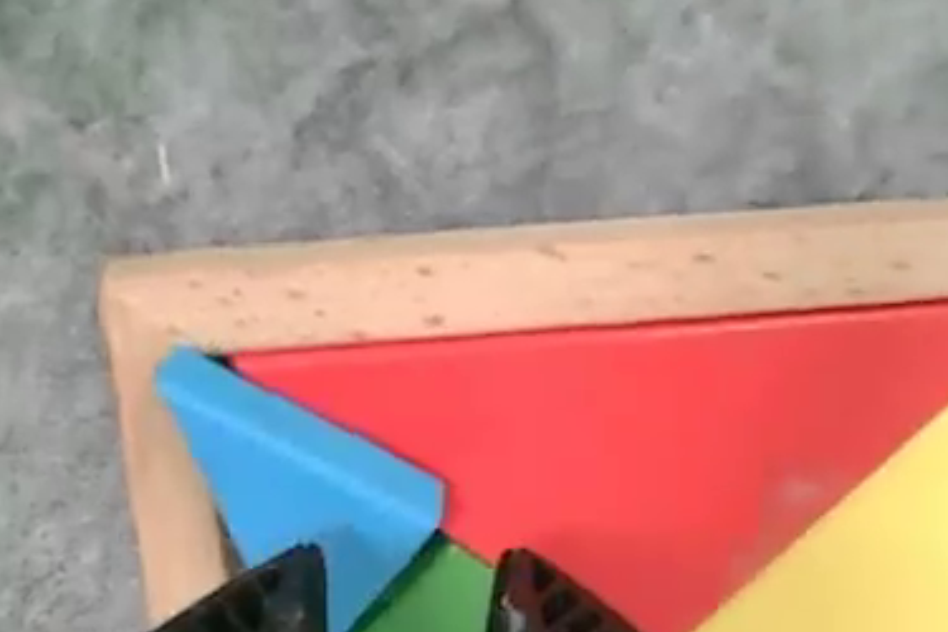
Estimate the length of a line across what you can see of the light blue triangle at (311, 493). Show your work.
Physical size ≈ 3.9 cm
Edges: (170, 352), (395, 577)
Size in the image = √((395 − 170)² + (577 − 352)²) = 318 px
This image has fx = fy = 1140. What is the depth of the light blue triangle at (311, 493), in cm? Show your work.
Distance from the camera = focal length × physical size ÷ size in the image = 1140 × 3.9 ÷ 318 = 14.0 cm
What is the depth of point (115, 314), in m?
0.132
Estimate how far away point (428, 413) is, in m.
0.140
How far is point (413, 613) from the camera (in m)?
0.152
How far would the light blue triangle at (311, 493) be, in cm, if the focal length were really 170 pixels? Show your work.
Distance from the camera = focal length × physical size ÷ size in the image = 170 × 3.9 ÷ 318 = 2.1 cm
